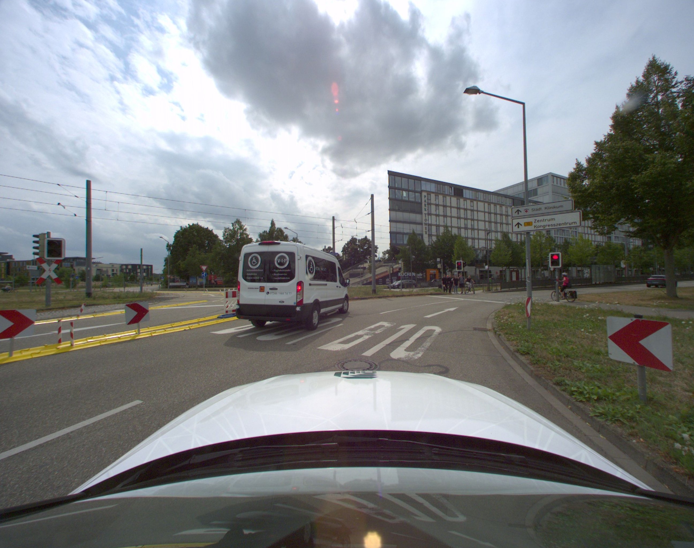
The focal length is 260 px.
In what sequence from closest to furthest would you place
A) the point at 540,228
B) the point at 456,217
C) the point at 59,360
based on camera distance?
the point at 59,360 < the point at 540,228 < the point at 456,217

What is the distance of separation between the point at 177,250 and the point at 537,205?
70.8 m

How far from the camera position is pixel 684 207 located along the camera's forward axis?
13.8m

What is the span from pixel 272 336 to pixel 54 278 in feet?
42.6

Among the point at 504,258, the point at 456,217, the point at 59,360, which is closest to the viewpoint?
the point at 59,360

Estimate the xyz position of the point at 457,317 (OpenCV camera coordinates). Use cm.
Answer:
(422, 176, 1036)

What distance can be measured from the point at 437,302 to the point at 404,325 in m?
8.53

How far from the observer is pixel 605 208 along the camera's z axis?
18.6 meters

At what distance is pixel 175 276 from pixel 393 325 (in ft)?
237

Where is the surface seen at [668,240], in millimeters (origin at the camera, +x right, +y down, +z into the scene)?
(19713, -1943, 16162)

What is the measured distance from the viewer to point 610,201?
15022 millimetres

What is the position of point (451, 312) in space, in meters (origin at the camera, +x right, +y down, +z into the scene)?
(4.53, 1.79, 11.81)

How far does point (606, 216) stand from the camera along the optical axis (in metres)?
15.8

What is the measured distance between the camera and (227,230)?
161ft

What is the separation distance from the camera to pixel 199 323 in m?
8.92

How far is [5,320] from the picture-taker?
463 cm

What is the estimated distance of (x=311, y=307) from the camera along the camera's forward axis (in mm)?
8015

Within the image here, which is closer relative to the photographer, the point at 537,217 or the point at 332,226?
the point at 537,217

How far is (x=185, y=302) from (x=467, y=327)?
1703 centimetres

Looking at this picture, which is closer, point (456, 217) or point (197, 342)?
point (197, 342)

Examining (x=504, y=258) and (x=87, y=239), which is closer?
(x=87, y=239)

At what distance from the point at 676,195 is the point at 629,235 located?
506 centimetres

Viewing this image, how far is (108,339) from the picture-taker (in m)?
6.41
